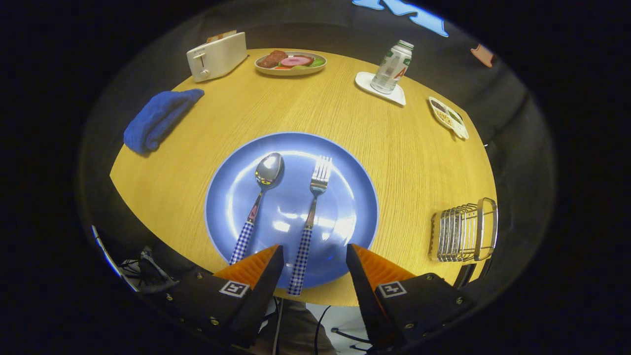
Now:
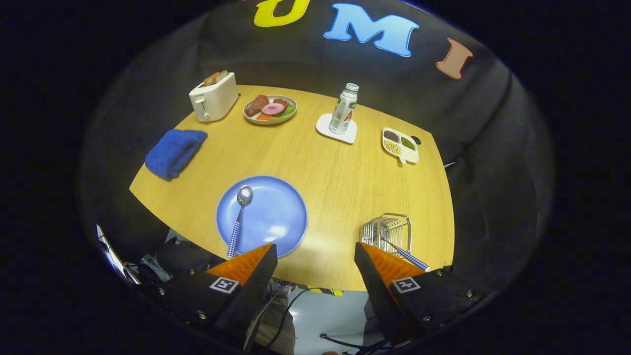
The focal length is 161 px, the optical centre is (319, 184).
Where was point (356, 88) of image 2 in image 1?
[411, 45]
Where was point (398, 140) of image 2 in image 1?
[446, 111]
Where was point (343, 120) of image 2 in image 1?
[394, 77]
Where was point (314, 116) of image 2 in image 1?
[348, 73]
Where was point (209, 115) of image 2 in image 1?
[208, 71]
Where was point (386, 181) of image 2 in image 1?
[447, 156]
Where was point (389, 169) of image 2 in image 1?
[446, 142]
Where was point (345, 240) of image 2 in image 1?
[417, 236]
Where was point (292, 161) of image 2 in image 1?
[331, 117]
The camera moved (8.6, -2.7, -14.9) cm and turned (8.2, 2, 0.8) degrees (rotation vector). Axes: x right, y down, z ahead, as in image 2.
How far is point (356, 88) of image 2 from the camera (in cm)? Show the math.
Match in image 1: (411, 45)
Lens distortion: too large to triangulate
Depth: about 36.0 cm
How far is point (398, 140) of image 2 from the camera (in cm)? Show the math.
Match in image 1: (446, 111)
Lens distortion: too large to triangulate
Depth: about 53.7 cm
